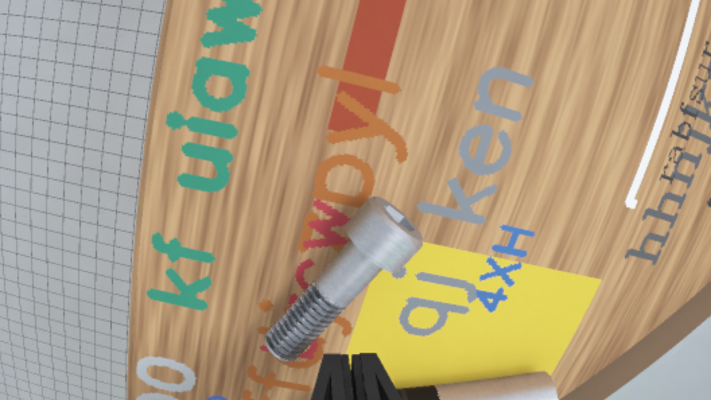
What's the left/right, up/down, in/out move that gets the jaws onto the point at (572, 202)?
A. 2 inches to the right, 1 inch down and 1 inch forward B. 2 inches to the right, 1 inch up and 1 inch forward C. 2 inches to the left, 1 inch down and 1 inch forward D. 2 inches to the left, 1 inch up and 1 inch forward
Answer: B
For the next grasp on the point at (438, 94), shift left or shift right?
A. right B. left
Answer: A
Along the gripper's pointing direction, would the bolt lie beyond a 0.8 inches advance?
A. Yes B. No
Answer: B
